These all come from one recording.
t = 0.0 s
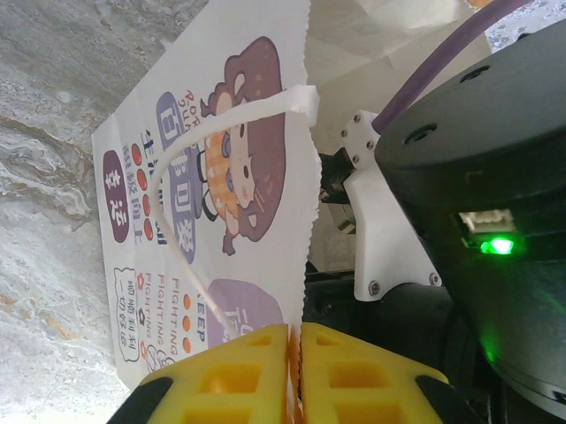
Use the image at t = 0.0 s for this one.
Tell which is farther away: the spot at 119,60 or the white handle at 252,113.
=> the spot at 119,60
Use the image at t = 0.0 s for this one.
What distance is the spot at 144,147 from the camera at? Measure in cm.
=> 20.7 cm
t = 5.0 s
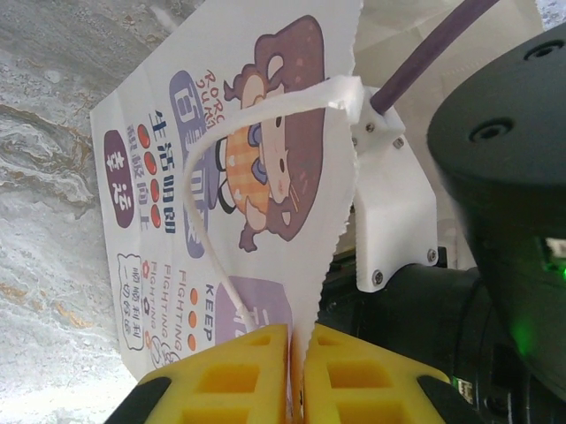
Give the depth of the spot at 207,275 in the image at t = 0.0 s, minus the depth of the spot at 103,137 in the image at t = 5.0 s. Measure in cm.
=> -10.9 cm
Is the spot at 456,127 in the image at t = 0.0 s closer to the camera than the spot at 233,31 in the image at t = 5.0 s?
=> yes
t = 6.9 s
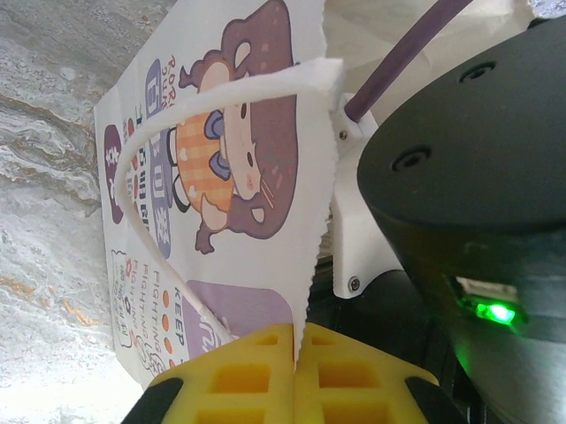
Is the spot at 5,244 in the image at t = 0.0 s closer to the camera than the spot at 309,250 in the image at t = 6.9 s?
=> no
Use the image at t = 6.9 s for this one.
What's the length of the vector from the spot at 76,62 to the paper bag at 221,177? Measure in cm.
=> 24.9 cm
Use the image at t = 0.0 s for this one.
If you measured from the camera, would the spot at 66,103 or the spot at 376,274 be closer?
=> the spot at 376,274
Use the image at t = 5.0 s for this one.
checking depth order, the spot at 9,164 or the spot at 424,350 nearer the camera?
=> the spot at 424,350
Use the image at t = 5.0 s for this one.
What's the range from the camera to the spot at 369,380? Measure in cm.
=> 7.1 cm
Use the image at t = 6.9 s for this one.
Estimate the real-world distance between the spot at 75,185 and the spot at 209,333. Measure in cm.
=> 21.4 cm
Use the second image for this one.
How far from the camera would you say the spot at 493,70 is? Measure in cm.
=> 7.2 cm
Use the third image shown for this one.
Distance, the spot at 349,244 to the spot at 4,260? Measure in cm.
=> 26.1 cm
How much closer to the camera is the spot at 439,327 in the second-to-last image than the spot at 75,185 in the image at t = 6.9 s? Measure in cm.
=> 16.3 cm
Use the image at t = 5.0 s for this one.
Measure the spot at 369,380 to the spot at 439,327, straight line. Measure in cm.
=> 5.7 cm
